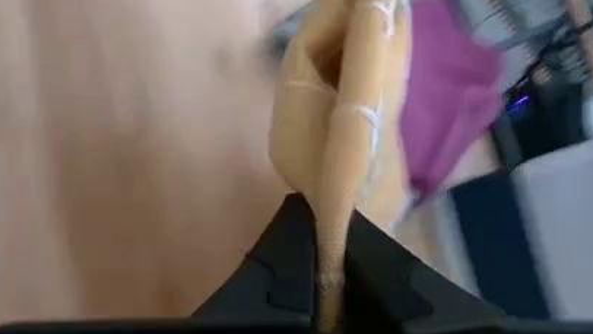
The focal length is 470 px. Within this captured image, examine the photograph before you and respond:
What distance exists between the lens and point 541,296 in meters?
0.369

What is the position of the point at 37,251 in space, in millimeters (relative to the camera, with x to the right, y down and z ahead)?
(-107, 35, 190)

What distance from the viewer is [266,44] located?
0.329 meters

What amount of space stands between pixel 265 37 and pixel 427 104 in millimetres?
171

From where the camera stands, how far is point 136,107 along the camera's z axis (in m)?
0.239

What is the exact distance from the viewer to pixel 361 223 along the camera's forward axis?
0.092 metres

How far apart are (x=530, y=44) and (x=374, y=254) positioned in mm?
3296

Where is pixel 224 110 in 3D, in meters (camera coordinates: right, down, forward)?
(-0.045, -0.035, 0.286)

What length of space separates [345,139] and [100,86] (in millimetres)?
173

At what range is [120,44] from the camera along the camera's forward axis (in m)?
0.240

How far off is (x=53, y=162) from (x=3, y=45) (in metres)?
0.056

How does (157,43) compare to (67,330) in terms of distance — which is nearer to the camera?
(67,330)

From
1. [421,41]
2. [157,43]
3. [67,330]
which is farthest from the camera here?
[421,41]

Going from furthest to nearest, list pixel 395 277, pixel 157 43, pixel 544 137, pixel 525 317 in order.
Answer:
pixel 544 137
pixel 525 317
pixel 157 43
pixel 395 277

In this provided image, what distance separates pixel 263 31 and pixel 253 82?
0.147ft

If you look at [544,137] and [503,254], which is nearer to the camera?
[503,254]

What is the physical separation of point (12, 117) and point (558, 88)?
2.970 m

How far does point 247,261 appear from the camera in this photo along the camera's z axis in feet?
0.243

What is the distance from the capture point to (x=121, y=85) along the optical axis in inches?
9.27

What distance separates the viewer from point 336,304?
0.086 m

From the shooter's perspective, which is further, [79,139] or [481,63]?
[481,63]

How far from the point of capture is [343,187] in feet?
0.301

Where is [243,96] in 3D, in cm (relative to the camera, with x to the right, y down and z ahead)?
(-3.5, -4.5, 30.1)
